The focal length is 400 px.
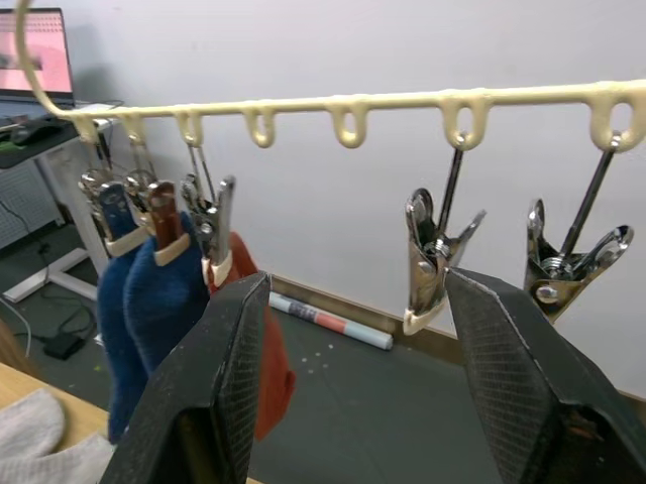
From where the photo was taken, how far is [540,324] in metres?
0.07

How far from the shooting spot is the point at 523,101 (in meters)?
0.12

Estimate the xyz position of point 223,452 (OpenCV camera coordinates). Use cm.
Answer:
(-1.6, 3.4, 6.2)

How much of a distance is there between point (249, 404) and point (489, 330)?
5.0 cm

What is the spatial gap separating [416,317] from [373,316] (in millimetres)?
1046

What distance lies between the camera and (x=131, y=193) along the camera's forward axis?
20.2 cm

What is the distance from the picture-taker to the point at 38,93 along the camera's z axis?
0.25m

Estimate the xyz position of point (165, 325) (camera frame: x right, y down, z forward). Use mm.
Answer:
(-91, 49, 225)

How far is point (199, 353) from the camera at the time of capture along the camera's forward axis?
0.220 ft

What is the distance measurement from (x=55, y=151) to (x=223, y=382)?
110.6 centimetres

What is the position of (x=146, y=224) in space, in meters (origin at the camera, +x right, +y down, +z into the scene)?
(-0.093, -0.008, 0.207)

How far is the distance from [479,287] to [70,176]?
116.3 centimetres

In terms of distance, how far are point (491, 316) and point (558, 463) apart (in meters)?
0.03

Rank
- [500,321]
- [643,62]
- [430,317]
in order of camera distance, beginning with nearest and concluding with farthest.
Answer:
1. [500,321]
2. [430,317]
3. [643,62]

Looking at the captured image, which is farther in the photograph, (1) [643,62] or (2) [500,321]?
(1) [643,62]

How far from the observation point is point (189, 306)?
22.9cm

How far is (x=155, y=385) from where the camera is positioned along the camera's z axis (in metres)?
0.06

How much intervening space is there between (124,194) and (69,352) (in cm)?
115.2

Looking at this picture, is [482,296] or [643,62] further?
[643,62]

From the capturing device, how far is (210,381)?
0.06 meters

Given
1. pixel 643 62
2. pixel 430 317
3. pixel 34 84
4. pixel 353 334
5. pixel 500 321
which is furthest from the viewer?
pixel 353 334

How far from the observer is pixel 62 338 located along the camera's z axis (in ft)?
3.76
